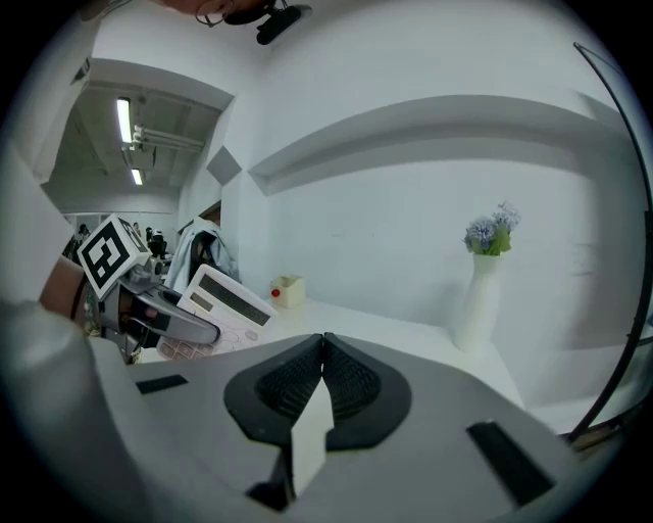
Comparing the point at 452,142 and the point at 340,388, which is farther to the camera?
the point at 452,142

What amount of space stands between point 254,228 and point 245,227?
0.210 feet

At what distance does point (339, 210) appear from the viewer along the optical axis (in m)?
0.68

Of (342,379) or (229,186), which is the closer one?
(342,379)

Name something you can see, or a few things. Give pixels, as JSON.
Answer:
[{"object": "white vase", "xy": [480, 296]}]

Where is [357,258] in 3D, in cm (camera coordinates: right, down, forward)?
(12.8, -0.2, 64.7)

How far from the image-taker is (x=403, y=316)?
54.6 centimetres

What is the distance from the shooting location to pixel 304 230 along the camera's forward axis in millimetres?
808

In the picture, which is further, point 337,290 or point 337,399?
point 337,290

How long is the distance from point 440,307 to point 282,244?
2.829 feet

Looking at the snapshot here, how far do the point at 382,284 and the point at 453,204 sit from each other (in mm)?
394

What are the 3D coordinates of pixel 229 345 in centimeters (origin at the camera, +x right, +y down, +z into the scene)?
(-13.3, 11.7, 17.1)

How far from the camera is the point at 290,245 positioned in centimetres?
87.8

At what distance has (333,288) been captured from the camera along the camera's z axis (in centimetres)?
72.9

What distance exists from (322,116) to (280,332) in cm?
81.8

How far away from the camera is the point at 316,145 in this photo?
637 mm

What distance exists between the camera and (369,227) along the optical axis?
0.61 meters

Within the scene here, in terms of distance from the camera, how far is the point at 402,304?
54.9 cm
